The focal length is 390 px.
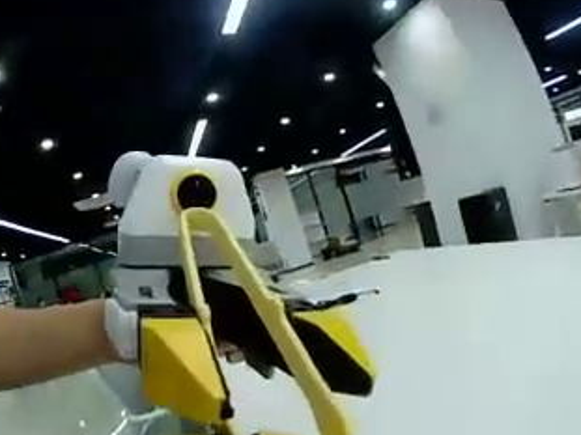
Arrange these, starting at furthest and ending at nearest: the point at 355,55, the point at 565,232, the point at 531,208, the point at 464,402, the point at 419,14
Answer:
the point at 355,55 → the point at 419,14 → the point at 531,208 → the point at 565,232 → the point at 464,402

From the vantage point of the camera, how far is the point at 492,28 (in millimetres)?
2838

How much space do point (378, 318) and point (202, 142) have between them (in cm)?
457.2

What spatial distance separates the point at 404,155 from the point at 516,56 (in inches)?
67.25

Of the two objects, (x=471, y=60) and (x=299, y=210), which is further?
(x=299, y=210)

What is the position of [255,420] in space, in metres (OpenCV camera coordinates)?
(-0.052, 0.334, 0.584)

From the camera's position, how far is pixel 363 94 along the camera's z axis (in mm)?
5002

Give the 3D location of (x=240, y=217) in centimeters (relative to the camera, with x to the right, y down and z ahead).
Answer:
(-2.8, 0.0, 21.6)

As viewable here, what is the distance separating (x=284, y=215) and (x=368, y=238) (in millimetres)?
1282

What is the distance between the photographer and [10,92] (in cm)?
276.6

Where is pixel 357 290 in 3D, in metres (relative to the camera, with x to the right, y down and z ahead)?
(0.247, 0.259, 1.395)

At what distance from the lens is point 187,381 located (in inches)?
4.09

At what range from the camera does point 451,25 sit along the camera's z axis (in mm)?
2693

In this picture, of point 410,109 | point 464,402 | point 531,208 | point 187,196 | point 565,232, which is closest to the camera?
point 187,196

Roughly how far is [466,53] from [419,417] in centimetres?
299.2

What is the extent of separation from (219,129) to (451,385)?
187.61 inches

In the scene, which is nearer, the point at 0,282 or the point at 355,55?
the point at 355,55

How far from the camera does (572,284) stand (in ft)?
2.274

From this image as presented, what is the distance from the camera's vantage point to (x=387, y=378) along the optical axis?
0.613 metres

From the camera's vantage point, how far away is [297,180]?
590.8 centimetres

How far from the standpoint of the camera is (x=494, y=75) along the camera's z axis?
2744 mm

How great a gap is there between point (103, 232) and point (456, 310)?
5.429 m

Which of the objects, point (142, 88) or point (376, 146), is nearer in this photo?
point (142, 88)
